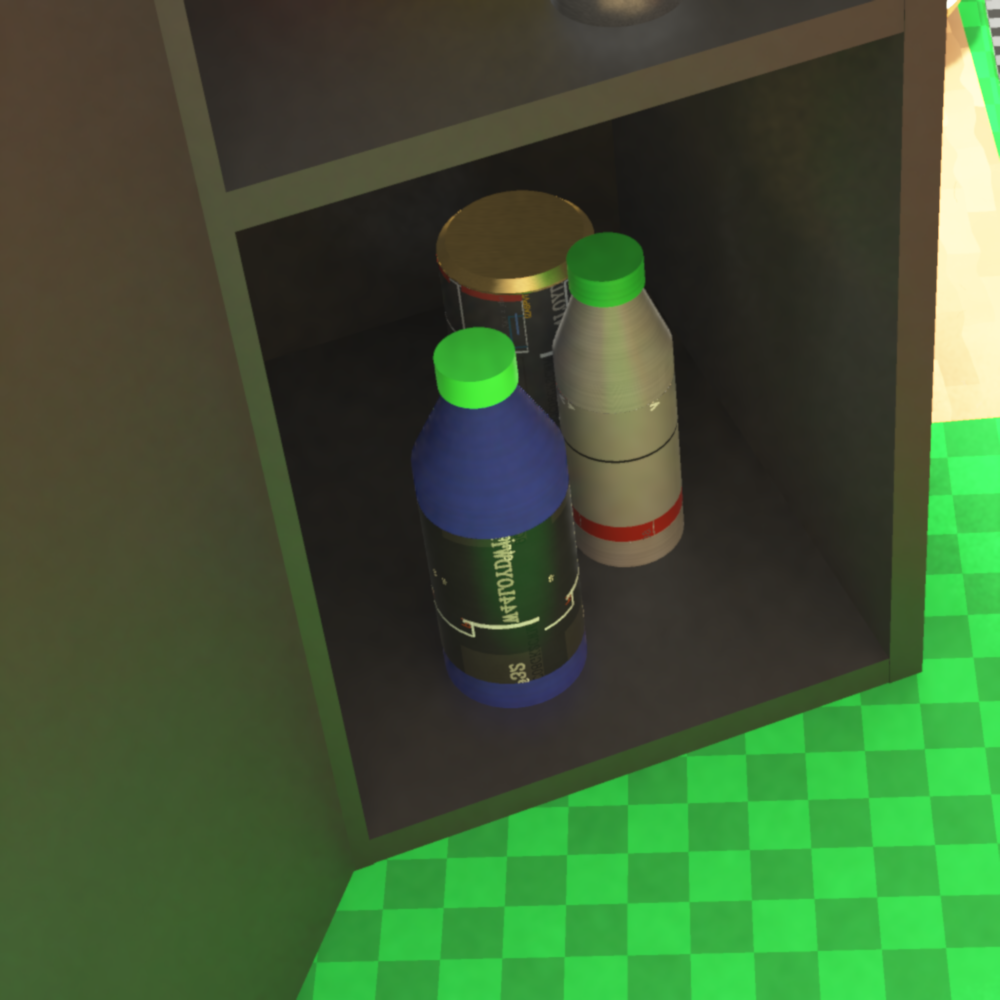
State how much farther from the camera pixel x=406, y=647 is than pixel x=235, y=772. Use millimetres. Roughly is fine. 197 millimetres.
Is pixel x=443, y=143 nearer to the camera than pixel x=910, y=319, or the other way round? Pixel x=443, y=143.
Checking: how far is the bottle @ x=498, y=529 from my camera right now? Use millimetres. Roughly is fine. 916 millimetres.
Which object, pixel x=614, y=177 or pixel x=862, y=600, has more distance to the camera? Pixel x=614, y=177.
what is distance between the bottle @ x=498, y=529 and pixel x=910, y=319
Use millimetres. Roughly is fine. 172 millimetres.
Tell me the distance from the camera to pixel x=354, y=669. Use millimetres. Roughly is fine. 1012 millimetres.
